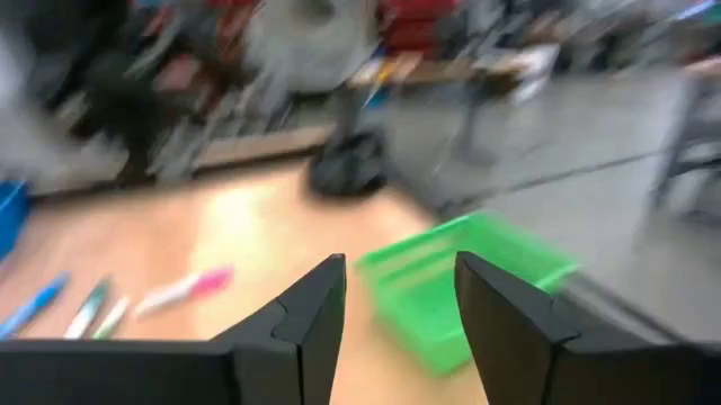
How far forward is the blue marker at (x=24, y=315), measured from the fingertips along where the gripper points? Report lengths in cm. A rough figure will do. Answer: 18 centimetres
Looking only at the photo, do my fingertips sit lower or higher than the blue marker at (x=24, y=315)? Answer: higher
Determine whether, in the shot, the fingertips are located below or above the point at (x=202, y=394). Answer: above
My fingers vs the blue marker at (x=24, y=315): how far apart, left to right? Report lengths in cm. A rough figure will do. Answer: 33 centimetres left
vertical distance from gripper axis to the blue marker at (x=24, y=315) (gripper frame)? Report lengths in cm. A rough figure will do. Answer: 16 centimetres down
